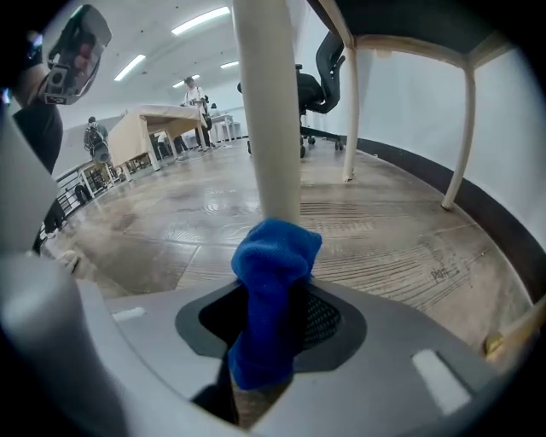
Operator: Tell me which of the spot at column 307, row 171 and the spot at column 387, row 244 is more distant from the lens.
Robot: spot at column 307, row 171
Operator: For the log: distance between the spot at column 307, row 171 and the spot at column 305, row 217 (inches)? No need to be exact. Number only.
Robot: 11
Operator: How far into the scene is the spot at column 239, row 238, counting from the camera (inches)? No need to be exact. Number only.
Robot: 8
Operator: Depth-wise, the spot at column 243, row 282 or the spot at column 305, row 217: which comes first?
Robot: spot at column 243, row 282
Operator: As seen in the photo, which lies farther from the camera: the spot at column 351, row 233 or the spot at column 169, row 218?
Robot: spot at column 169, row 218
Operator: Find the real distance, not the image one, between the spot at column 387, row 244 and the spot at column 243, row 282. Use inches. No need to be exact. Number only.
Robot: 8
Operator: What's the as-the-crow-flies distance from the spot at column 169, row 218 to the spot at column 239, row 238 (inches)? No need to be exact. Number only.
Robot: 8
